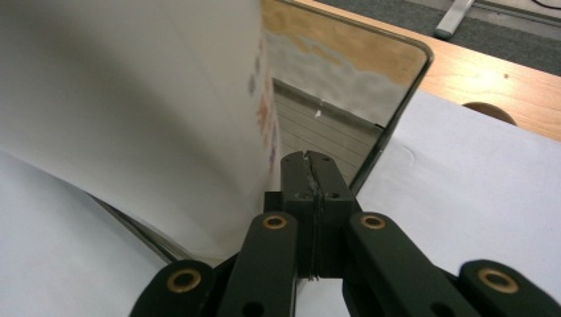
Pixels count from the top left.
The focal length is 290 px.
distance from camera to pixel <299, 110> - 226 mm.
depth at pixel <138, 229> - 189 mm.
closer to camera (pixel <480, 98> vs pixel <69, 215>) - Pixel <69, 215>.
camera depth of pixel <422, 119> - 214 mm.
